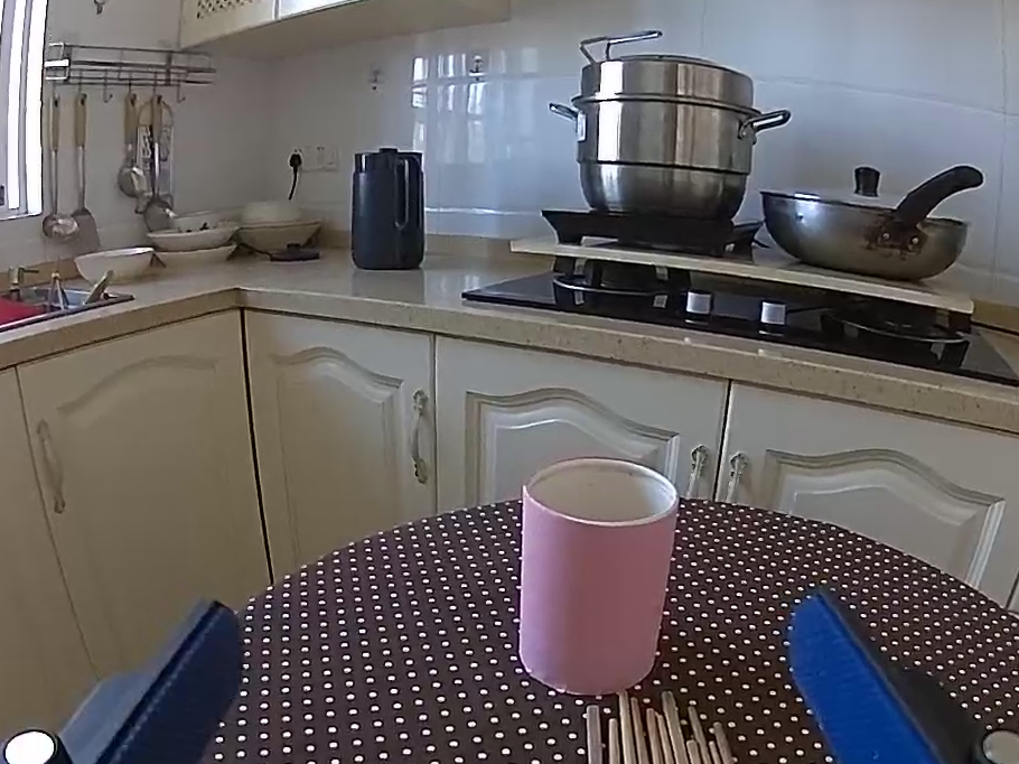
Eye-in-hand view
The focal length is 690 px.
In a re-render with exponential distance fog, which would show weaker contrast, the pink cup or the black kettle?
(A) the black kettle
(B) the pink cup
Answer: A
Sweeping your eyes across this photo in one direction, from which side, right or left, should you start so that the black kettle is seen before the pink cup?
(A) right
(B) left
Answer: B
If a horizontal line sweeps down the photo from its top edge, which would it touch first, the black kettle or the pink cup?
(A) the pink cup
(B) the black kettle
Answer: B
A robot must reject the incorrect claim about distance to the camera. Which does it reject: the pink cup is nearer or the black kettle is nearer?
(A) the black kettle is nearer
(B) the pink cup is nearer
Answer: A
Copying the photo's arrangement of the black kettle and the pink cup onto a shelf, which side would the pink cup occupy, left or right?
(A) left
(B) right
Answer: B
